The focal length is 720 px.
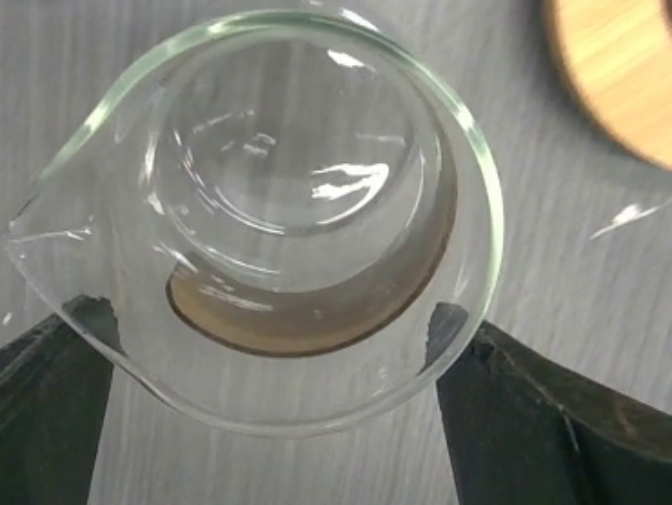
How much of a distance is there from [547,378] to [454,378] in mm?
31

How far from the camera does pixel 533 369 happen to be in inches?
4.24

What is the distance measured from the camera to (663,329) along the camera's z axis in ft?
0.885

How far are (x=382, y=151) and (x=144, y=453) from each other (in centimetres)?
15.4

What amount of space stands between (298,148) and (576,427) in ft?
0.520

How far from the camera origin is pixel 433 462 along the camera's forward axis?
0.938ft

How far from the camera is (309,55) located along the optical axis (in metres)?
0.224

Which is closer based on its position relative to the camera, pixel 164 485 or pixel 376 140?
pixel 376 140

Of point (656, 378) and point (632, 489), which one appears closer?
point (632, 489)

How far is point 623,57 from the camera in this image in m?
0.211

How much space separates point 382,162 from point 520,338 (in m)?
0.091

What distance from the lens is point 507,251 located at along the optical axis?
0.258 m

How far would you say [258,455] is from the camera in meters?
0.283

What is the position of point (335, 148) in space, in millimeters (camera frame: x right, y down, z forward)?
(-1, -34, 229)

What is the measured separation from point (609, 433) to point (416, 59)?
0.542ft

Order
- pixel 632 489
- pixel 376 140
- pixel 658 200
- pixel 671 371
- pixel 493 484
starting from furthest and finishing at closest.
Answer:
pixel 671 371
pixel 658 200
pixel 376 140
pixel 493 484
pixel 632 489

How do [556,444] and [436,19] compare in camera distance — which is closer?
[556,444]

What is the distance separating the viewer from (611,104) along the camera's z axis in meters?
0.216

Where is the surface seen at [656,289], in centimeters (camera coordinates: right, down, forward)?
(11.5, 1.3, 26.4)

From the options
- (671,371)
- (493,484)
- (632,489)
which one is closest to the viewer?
(632,489)

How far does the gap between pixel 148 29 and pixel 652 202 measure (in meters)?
0.182

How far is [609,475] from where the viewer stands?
74mm

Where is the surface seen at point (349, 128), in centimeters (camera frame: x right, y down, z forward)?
(0.4, -4.0, 22.8)
